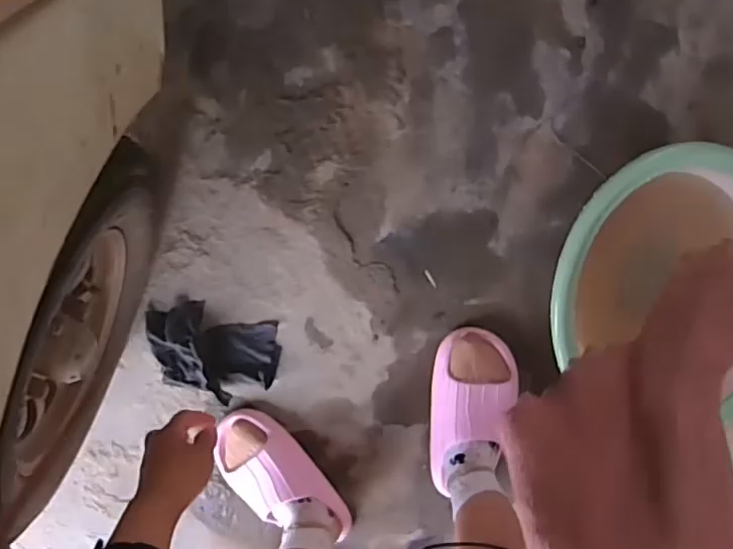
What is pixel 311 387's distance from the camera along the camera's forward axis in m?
0.815

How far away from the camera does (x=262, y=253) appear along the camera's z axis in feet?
2.503

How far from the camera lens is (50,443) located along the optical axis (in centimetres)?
59.7

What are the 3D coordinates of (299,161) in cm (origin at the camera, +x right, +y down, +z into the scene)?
(-7.6, -13.5, 73.0)

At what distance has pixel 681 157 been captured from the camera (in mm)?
619

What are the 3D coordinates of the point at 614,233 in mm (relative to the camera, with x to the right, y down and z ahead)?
(366, -72, 871)

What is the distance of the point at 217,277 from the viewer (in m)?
0.769

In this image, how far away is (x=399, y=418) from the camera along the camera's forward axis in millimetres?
828

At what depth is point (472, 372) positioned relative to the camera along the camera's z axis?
0.774 meters

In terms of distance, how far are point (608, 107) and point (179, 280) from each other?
23.07 inches

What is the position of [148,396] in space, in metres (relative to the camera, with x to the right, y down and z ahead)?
(-0.298, 0.164, 0.806)

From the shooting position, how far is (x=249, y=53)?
693 mm

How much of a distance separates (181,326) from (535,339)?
1.481ft

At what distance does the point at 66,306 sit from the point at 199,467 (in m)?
0.234

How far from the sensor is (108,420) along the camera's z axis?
2.674ft
